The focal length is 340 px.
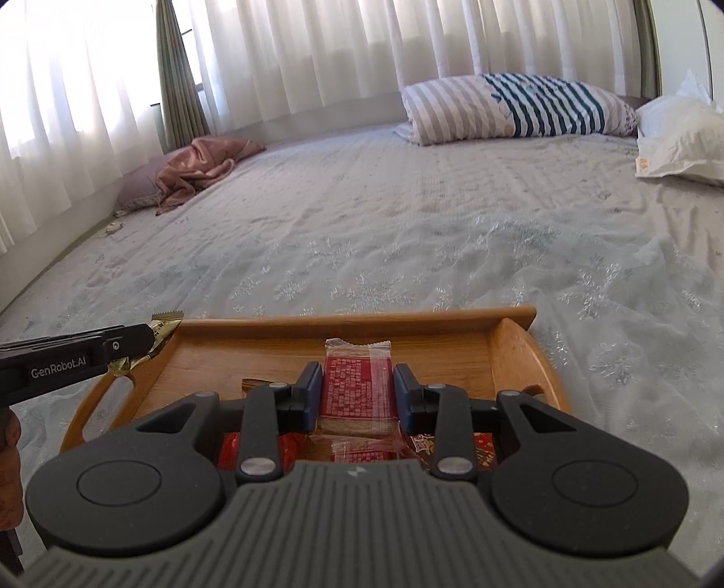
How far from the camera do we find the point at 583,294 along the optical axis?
26.3cm

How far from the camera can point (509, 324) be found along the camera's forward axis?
24.0 centimetres

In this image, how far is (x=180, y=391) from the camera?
26.2 cm

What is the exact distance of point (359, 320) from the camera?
27.9 cm

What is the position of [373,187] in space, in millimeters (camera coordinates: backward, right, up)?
(-659, 30, 205)

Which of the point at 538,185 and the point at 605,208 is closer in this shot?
the point at 605,208

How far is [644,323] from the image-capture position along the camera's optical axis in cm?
20.9

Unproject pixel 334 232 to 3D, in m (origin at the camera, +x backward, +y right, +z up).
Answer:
(-0.486, -0.035, 0.082)

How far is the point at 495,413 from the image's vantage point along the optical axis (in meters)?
0.084

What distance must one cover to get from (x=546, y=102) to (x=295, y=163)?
35.05 inches

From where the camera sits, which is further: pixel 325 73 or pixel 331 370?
pixel 325 73

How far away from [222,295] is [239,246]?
131 millimetres

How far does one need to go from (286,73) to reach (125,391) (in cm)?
153.7

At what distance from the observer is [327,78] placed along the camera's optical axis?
4.332 ft

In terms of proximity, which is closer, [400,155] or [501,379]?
[501,379]

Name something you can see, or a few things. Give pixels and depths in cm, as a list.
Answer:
- striped pillow (511,108): 89.5 cm
- red-printed snack packet (357,388): 13.3 cm

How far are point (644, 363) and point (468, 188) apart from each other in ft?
1.515

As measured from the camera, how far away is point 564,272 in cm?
29.2
